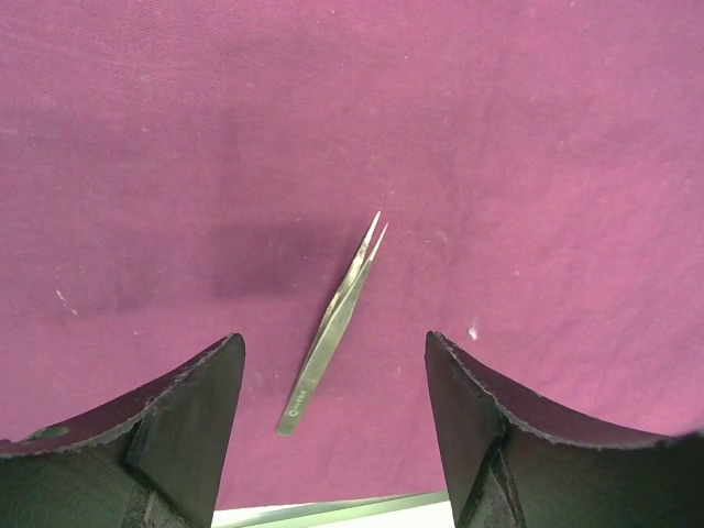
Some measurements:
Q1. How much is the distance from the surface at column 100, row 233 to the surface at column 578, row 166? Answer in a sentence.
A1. The surface at column 100, row 233 and the surface at column 578, row 166 are 8.7 inches apart.

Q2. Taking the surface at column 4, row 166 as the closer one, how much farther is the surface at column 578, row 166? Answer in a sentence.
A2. The front-to-back separation from the surface at column 4, row 166 back to the surface at column 578, row 166 is 2.0 inches.

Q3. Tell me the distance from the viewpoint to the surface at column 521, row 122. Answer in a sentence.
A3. The camera sees the surface at column 521, row 122 at a depth of 7.7 inches.

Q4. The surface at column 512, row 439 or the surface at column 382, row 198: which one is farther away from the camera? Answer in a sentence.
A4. Out of the surface at column 512, row 439 and the surface at column 382, row 198, the one further from the camera is the surface at column 382, row 198.

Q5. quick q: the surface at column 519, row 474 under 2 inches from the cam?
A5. No.

